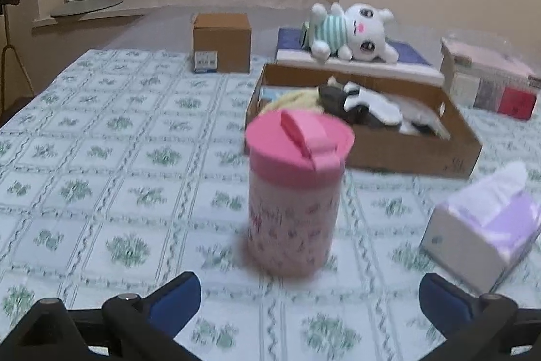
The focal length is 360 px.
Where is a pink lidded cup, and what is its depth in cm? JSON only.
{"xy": [293, 192], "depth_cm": 28.6}
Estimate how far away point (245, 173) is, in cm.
45.7
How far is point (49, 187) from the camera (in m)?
0.38
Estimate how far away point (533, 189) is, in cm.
51.5
